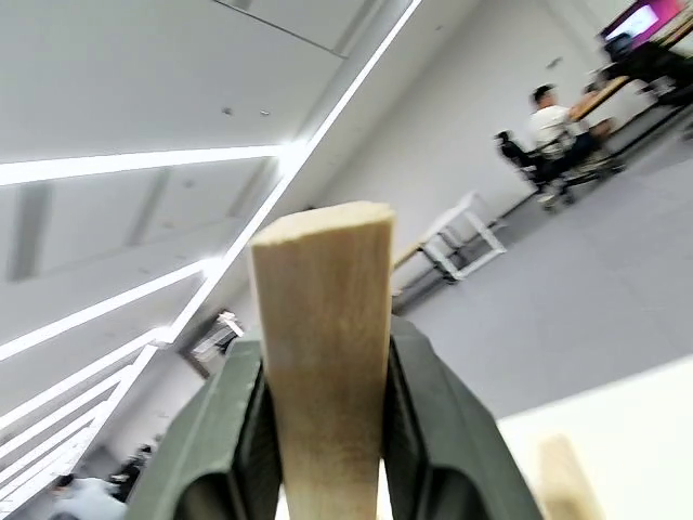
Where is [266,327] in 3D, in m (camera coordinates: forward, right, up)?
(0.064, -0.014, -0.008)

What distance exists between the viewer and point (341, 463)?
0.251 feet

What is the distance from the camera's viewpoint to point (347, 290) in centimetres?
6.2

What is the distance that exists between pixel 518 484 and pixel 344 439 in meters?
0.035

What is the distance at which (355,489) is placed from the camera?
8.0 cm

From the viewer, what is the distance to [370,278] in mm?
62

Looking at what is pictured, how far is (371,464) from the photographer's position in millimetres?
77

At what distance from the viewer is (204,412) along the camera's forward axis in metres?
0.062

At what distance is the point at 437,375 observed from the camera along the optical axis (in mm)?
66

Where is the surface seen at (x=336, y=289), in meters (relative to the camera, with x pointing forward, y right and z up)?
(0.062, -0.001, 0.000)

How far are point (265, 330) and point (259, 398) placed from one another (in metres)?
0.013

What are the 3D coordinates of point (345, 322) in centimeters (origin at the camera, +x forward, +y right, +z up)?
(6.4, 0.1, -0.7)

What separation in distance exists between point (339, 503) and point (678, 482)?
15.38 inches

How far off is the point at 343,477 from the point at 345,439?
1.2 cm

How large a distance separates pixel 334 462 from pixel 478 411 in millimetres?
36

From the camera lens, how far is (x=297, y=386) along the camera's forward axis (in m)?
0.069

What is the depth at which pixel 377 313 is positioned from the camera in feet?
0.210

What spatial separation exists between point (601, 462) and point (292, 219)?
462mm
